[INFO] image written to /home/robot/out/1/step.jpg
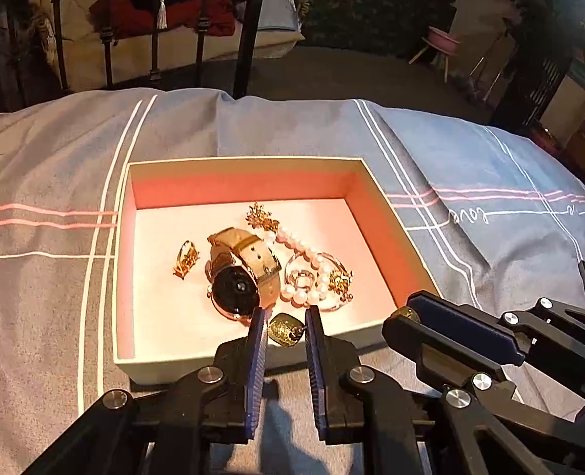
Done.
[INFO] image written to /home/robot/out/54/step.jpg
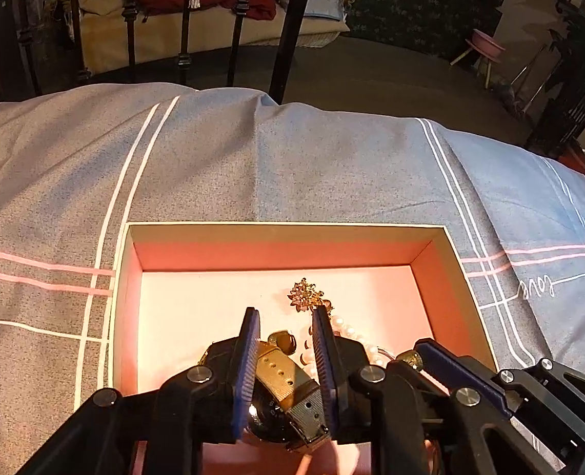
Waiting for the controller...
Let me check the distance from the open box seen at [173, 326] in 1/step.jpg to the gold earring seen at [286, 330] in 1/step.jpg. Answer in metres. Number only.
0.102
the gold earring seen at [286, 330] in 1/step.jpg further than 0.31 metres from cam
Nope
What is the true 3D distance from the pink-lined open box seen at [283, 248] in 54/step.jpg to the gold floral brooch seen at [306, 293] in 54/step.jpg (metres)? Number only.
0.032
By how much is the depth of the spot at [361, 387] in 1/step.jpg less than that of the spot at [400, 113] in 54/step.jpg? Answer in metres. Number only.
1.331
